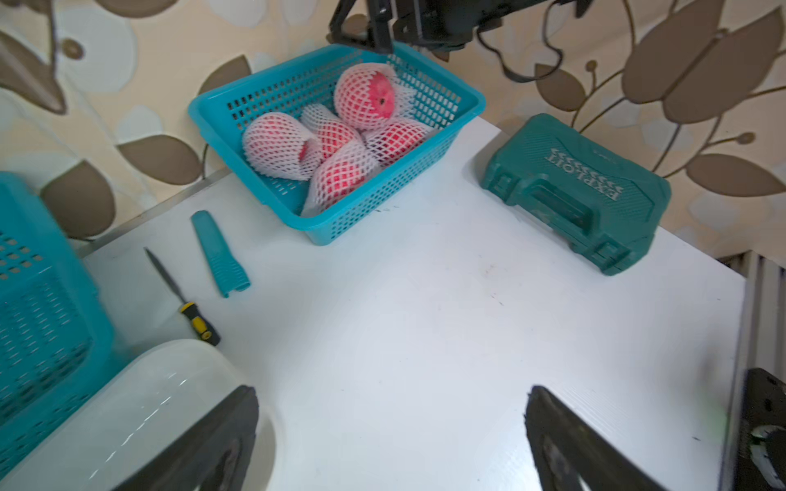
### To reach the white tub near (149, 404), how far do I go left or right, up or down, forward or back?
Left by 234 mm; down by 160 mm; forward by 108 mm.

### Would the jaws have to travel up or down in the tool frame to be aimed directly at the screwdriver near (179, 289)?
Down.

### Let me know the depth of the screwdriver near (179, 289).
Approximately 334 mm.

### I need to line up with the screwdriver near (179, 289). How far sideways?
Left by 259 mm.

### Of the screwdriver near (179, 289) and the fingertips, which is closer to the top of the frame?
The screwdriver near (179, 289).

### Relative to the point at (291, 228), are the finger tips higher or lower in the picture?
Lower.

